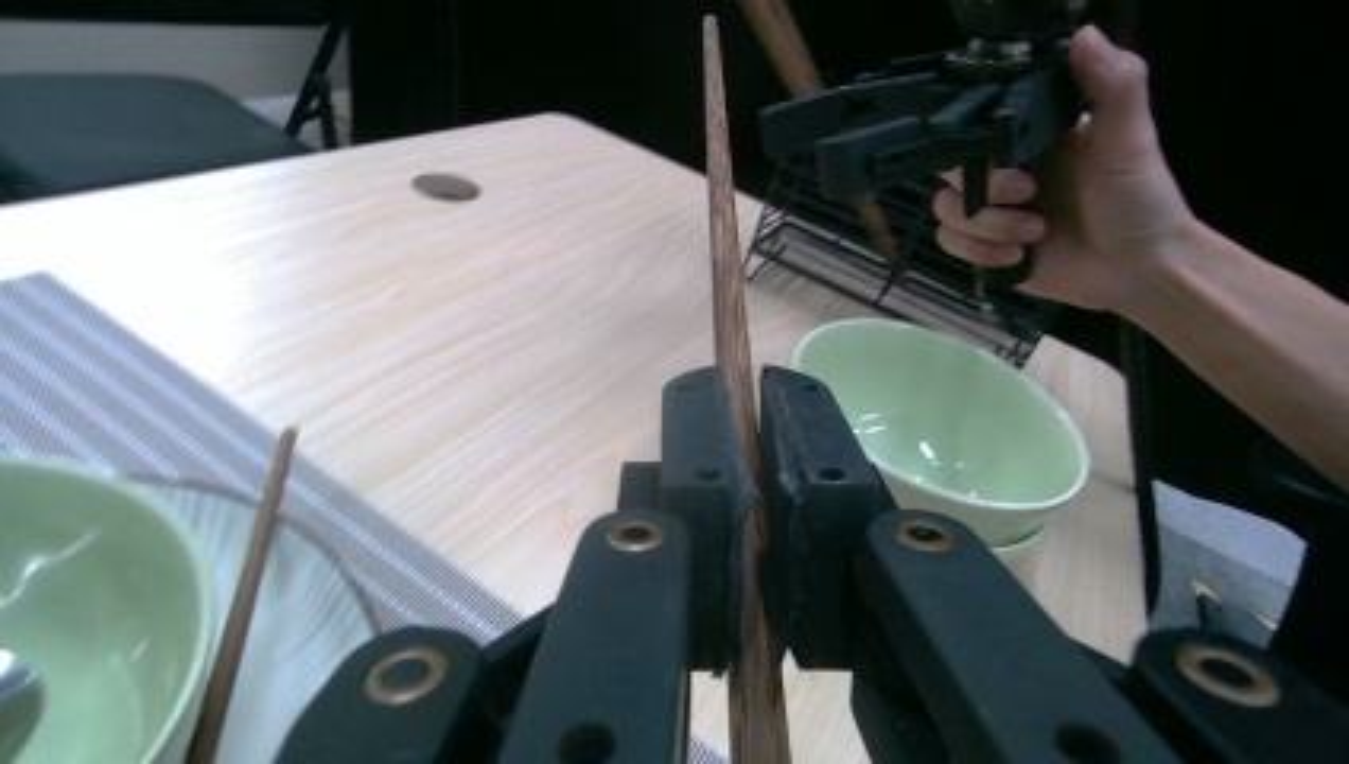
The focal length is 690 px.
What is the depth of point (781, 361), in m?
0.45
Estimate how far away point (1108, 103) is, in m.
0.29
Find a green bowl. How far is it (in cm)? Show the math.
Position in the image: (971, 440)
Edge pixels: (847, 322), (1045, 520)
Size in the image = √((1045 − 847)² + (520 − 322)²) = 280 px
Physical size ≈ 12.2 cm
Distance = focal length × physical size ÷ size in the image = 690 × 12.2 ÷ 280 = 30.1 cm
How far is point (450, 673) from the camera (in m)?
0.06
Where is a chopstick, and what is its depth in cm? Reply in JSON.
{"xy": [761, 701], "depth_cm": 7.6}
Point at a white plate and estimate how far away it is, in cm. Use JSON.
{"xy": [310, 612], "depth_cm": 21.0}
